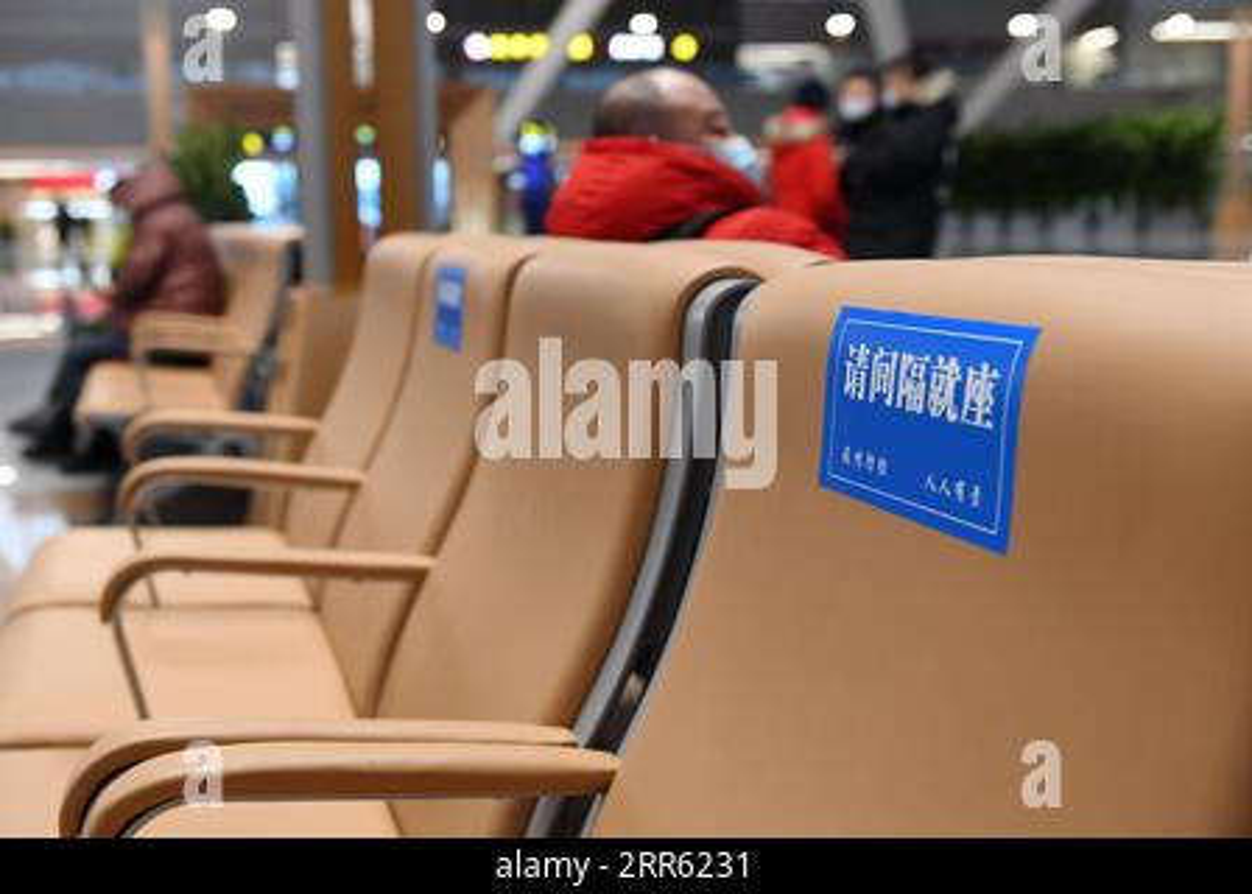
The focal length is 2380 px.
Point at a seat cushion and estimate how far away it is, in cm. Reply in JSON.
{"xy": [275, 822], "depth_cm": 246.8}
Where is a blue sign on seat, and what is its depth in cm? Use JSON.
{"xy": [926, 417], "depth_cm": 171.5}
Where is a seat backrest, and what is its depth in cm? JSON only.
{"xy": [543, 523], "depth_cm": 237.3}
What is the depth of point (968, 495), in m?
1.671
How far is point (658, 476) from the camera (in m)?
2.178
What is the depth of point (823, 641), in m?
1.826
